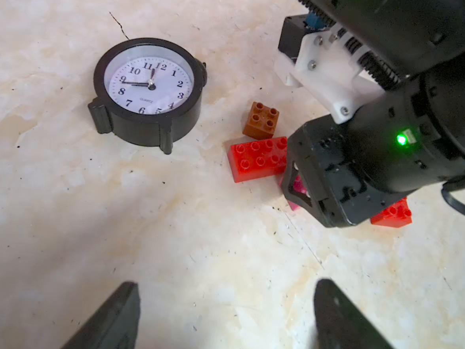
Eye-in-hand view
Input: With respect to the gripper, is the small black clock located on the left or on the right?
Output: left
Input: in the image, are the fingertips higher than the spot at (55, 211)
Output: no
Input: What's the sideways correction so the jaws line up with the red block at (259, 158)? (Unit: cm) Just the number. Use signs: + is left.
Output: -3.4
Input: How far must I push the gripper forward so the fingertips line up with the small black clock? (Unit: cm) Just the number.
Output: 21.4
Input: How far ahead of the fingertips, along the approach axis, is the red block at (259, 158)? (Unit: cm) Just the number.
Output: 16.5
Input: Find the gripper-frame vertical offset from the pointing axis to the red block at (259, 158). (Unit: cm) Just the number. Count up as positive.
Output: -4.2
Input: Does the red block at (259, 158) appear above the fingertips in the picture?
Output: yes
